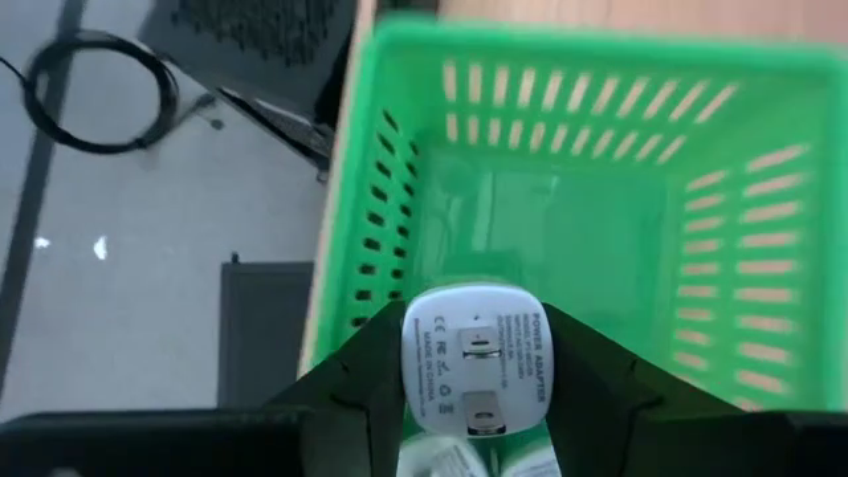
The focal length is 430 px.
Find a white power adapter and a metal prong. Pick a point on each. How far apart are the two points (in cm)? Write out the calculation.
White power adapter: at (475, 345), depth ≈ 8.5 cm
Metal prong: at (484, 419), depth ≈ 8.2 cm
Difference in the image plane ≈ 1.4 cm
Depth difference = 8.5 - 8.2 = 0.3 cm
Straight-line distance = √(difference in the image plane² + depth difference²) = √(1.4² + 0.3²) = 1.4 cm
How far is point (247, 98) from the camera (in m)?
0.535
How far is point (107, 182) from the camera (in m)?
1.105
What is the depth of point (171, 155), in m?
1.093
